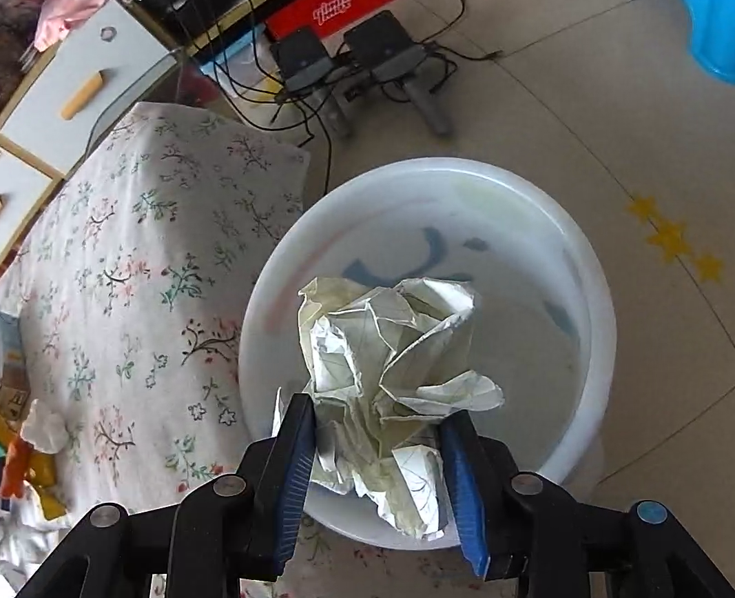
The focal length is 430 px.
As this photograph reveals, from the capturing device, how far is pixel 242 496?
0.075 metres

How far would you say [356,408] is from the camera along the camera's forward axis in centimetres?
10.2

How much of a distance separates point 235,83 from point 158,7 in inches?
9.07

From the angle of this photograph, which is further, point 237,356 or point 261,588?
point 237,356

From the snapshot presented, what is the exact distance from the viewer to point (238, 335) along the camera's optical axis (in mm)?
249

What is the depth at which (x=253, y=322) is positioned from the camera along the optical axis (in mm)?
231

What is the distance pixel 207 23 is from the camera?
62.4 centimetres

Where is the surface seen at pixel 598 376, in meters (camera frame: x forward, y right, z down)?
(0.145, 0.089, 0.030)

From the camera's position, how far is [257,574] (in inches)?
2.52

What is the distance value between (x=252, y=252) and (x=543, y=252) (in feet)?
0.718

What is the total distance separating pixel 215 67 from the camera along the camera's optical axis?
2.371 ft

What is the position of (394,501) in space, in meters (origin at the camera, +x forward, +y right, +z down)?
(0.106, 0.007, 0.055)

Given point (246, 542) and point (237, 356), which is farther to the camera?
point (237, 356)

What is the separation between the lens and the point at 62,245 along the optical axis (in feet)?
1.159

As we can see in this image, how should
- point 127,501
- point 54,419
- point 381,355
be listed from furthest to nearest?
point 54,419, point 127,501, point 381,355

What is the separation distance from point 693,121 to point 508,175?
512mm

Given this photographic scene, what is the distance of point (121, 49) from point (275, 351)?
709 millimetres

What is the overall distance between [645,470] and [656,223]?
0.961 ft

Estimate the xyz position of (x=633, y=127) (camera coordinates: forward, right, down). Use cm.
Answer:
(47.6, 37.1, -23.9)

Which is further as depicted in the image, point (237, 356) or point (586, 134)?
point (586, 134)

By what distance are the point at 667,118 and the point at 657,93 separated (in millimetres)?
53

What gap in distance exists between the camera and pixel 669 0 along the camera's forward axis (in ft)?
1.644

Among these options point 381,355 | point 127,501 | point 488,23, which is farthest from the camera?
point 488,23
